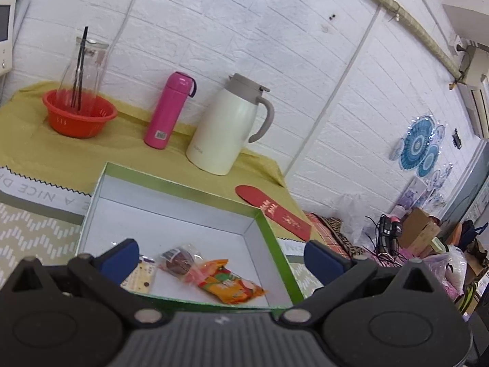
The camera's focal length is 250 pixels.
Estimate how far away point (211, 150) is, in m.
0.646
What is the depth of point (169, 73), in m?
0.620
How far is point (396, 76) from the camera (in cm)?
78.7
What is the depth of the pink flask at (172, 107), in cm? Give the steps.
Real span ≈ 20.1 cm
Edge pixels: (155, 148), (186, 74)
Apparent span = sqrt((186 - 155)^2 + (148 - 74)^2) = 80 px
Distance from the camera = focal length * real span / apparent span = 250 * 20.1 / 80 = 62.8 cm
